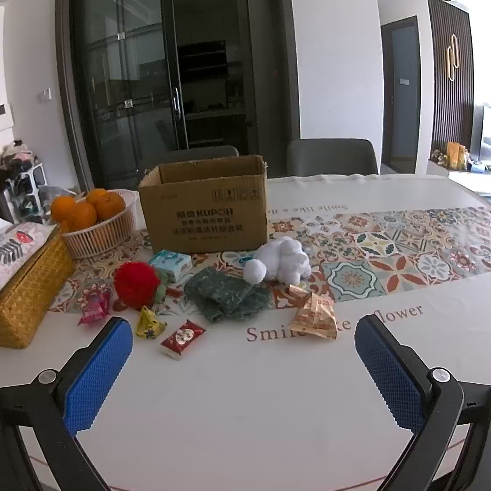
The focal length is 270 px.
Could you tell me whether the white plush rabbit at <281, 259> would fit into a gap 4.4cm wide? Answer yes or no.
No
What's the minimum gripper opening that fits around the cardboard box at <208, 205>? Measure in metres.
0.228m wide.
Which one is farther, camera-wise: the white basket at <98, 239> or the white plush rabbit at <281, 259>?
The white basket sits farther back.
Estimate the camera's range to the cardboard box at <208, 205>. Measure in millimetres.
Roughly 473mm.
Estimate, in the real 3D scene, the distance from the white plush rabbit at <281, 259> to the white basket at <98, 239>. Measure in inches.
Best guess: 15.6in.
